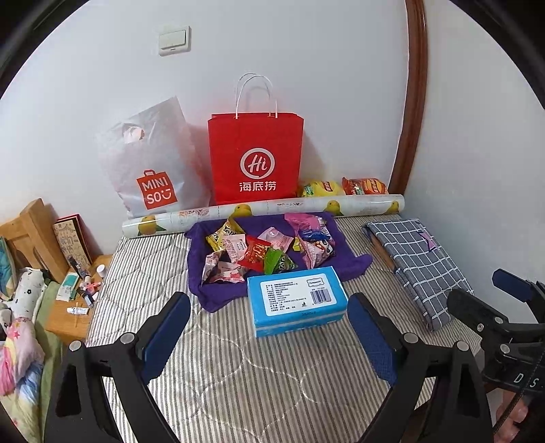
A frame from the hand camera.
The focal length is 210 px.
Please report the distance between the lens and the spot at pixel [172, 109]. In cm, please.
35.6 cm
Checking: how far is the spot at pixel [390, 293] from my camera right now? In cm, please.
38.6 cm
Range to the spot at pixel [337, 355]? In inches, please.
11.4 in
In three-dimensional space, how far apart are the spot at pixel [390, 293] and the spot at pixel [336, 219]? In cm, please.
27.9 cm
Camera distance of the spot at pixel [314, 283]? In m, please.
0.338 m
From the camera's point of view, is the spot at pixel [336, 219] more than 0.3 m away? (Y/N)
Y
